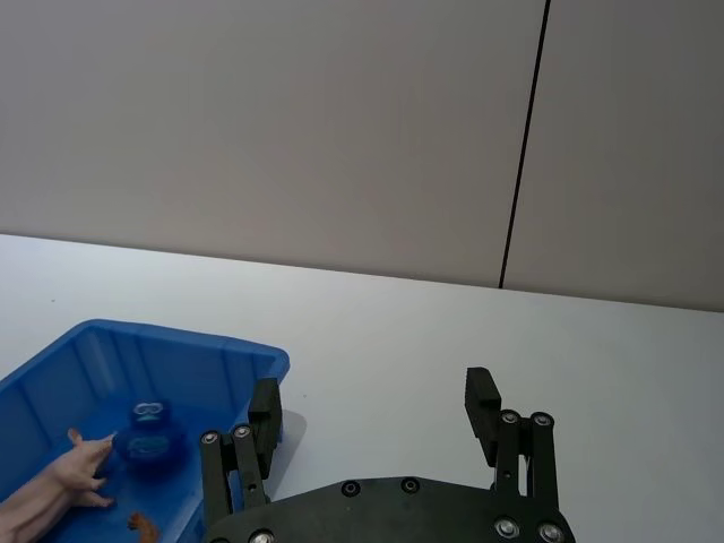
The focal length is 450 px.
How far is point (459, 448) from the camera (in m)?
0.34
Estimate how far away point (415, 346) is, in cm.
44.1
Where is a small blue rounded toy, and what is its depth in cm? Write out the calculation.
Pixel: (154, 440)
Opposite edges: (118, 433), (184, 433)
Apparent span = 184 - 118 = 66 px
Physical span ≈ 4.6 cm
Distance from the camera = focal length · physical span / apparent span = 450 · 4.6 / 66 = 31.4 cm
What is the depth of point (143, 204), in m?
0.60
